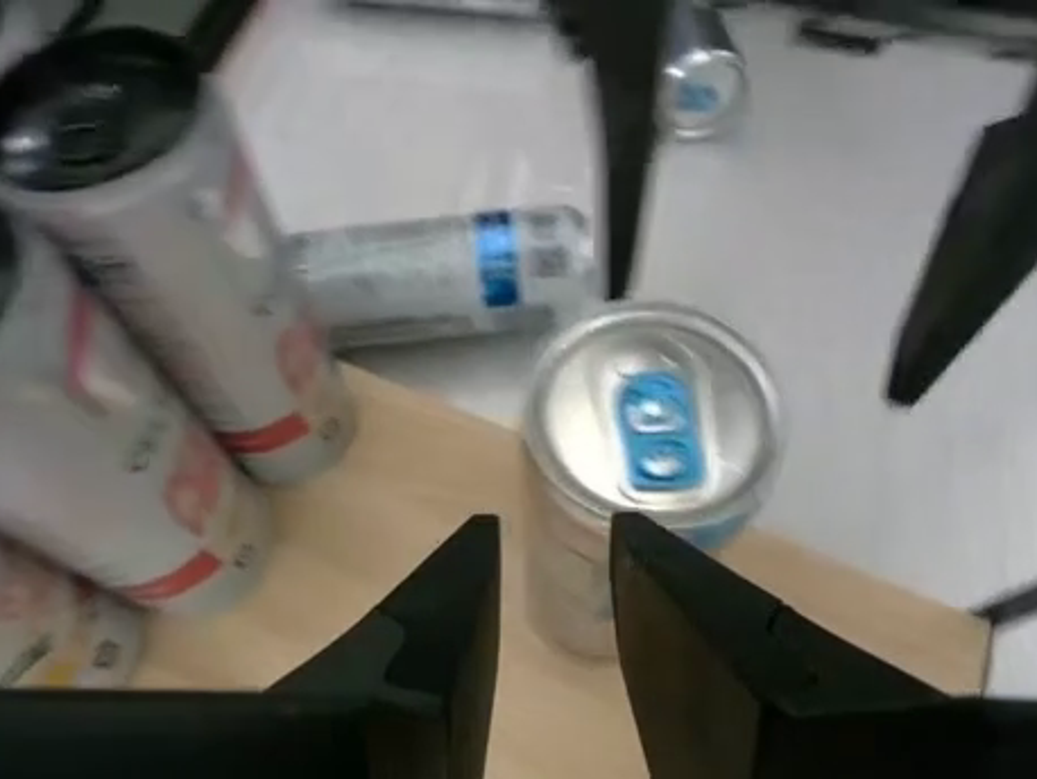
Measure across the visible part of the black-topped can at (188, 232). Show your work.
Real size ≈ 15.3 cm
Edges: (29, 57), (355, 415)
Size in the image = √((355 − 29)² + (415 − 57)²) = 484 px
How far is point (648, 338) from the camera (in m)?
0.146
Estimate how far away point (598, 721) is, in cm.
23.4
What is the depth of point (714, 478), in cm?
13.2
